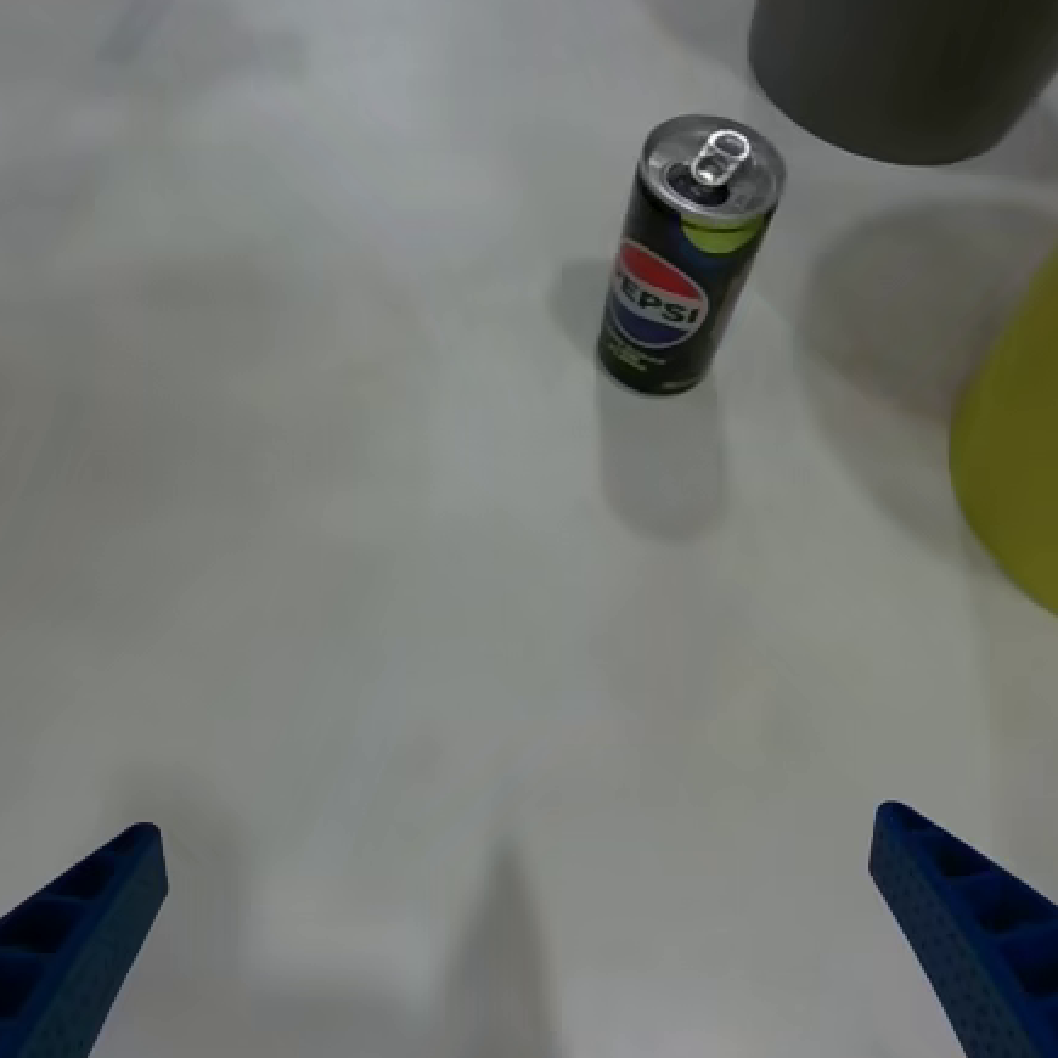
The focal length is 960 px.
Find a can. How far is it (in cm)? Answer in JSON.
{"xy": [694, 215], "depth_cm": 32.2}
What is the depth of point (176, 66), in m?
0.471
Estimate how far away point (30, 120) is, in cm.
44.4
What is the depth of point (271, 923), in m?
0.301
